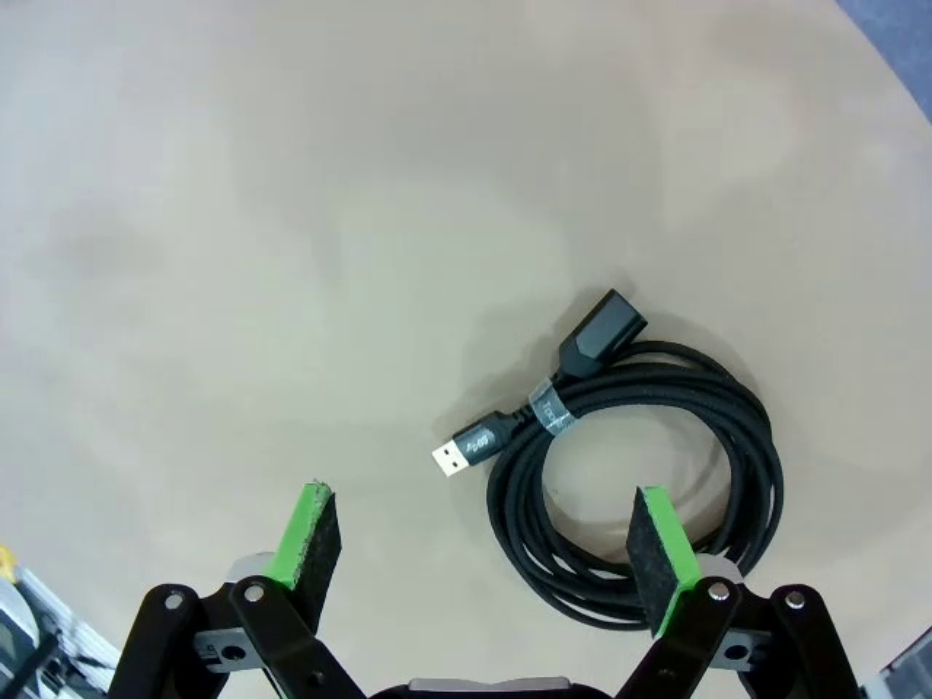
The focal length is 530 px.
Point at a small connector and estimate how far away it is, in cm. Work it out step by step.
Pixel: (476, 443)
Edge pixels: (468, 427), (486, 457)
Size in the image = √((486 - 468)² + (457 - 427)²) = 35 px
Actual size ≈ 1.3 cm
Distance = focal length × actual size / size in the image = 530 × 1.3 / 35 = 19.7 cm
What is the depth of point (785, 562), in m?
0.219
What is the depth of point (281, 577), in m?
0.096
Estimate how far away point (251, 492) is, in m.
0.237
